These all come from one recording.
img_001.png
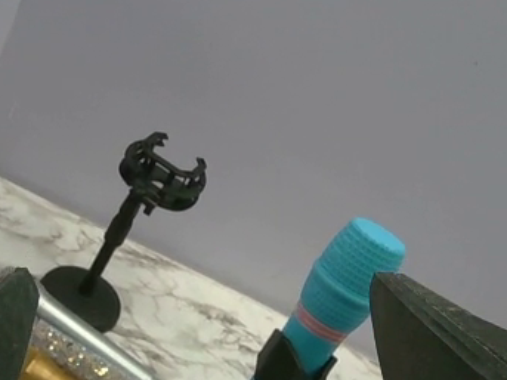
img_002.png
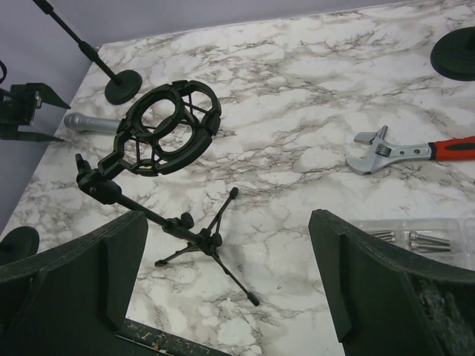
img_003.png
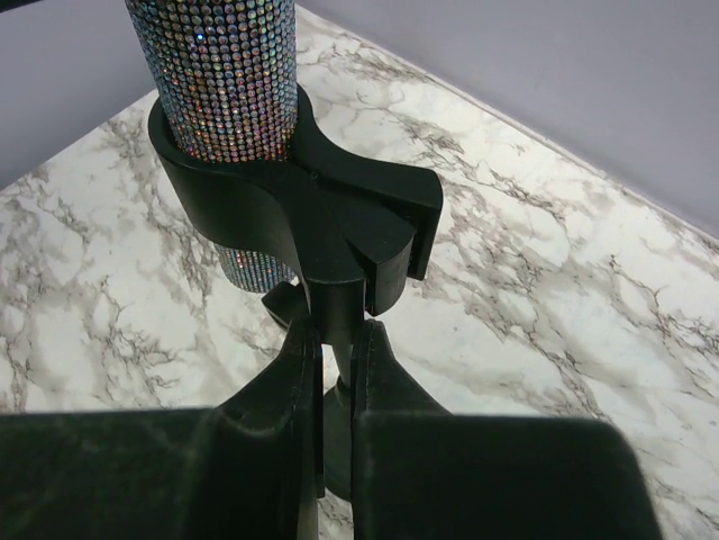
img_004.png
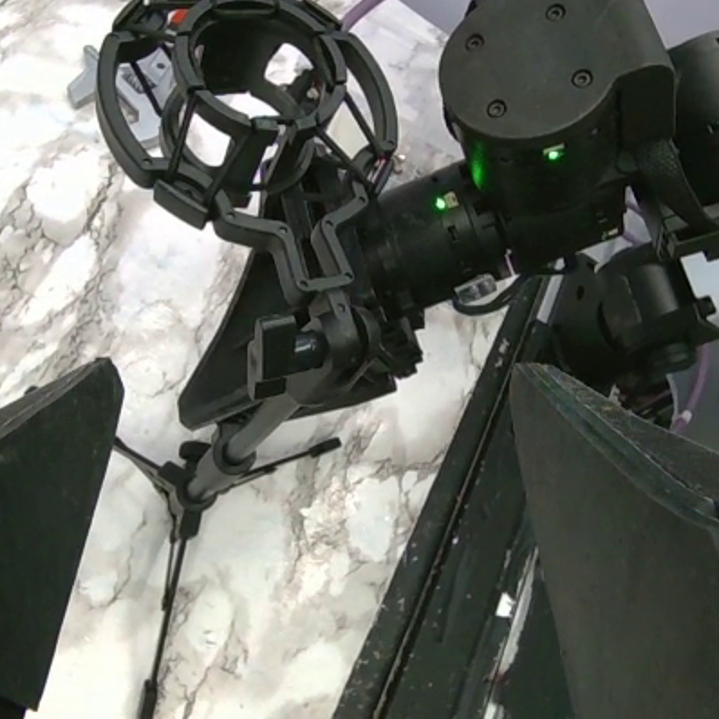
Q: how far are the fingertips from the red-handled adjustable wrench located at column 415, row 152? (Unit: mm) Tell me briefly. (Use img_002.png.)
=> Approximately 426 millimeters.
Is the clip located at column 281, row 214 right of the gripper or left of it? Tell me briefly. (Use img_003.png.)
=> Hmm, left.
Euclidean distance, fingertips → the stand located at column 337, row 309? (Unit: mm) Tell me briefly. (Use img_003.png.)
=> 34 millimeters.
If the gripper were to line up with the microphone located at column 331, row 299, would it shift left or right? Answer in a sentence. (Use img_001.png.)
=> The answer is right.
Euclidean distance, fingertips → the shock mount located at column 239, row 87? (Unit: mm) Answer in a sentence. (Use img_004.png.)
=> The shock mount located at column 239, row 87 is 136 millimeters away.
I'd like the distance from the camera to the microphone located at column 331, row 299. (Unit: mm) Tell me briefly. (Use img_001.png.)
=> Roughly 327 millimeters from the viewpoint.
